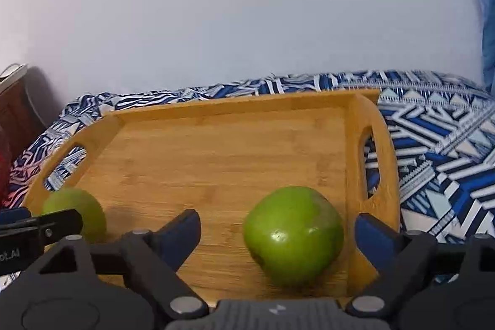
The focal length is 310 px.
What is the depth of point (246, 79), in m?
0.549
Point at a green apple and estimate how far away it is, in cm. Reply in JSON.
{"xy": [292, 232], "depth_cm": 15.0}
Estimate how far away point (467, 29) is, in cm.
44.3
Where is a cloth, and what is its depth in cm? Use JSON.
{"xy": [471, 174], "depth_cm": 24.9}
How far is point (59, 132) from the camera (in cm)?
48.8
